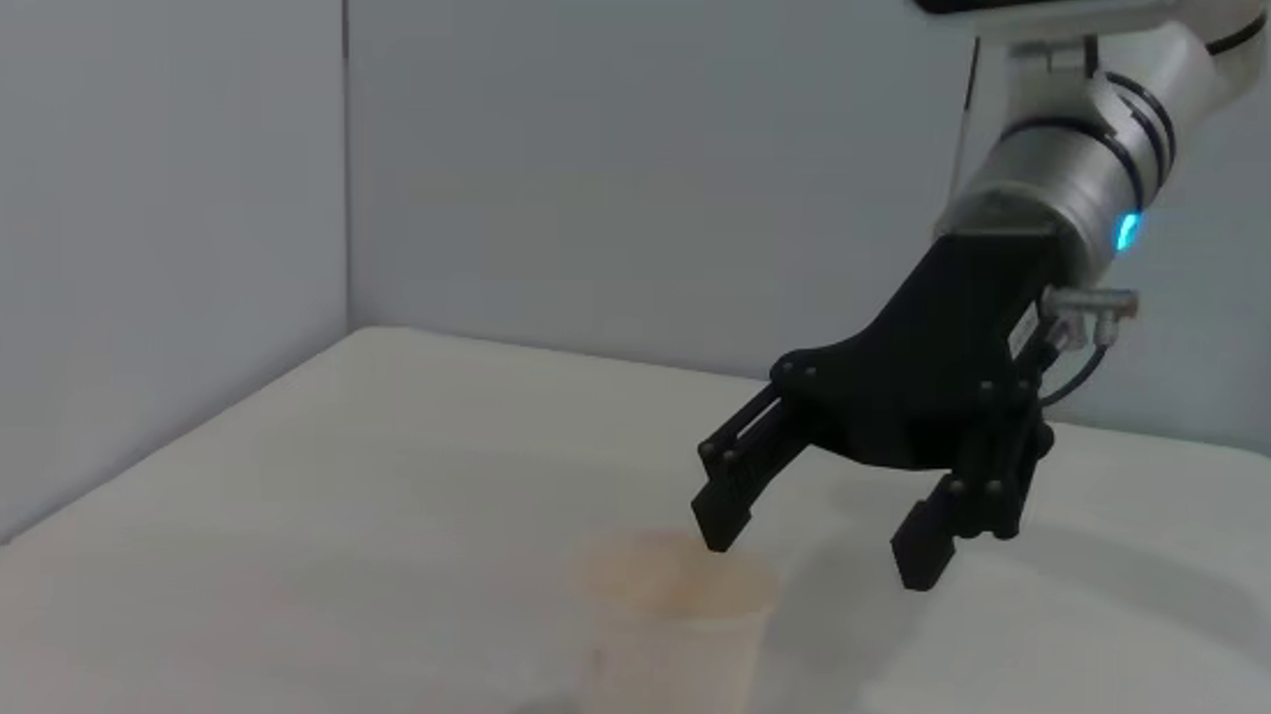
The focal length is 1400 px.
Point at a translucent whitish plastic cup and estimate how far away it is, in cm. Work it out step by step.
Pixel: (669, 673)
Opposite edges: (587, 652), (748, 693)
Apparent size = sqrt((748 - 587)^2 + (693 - 652)^2) = 166 px
Actual size: about 5.6 cm
Distance = focal length * actual size / apparent size = 1400 * 5.6 / 166 = 47.2 cm
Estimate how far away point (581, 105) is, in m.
0.870
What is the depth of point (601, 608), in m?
0.464
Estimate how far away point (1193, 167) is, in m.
0.804
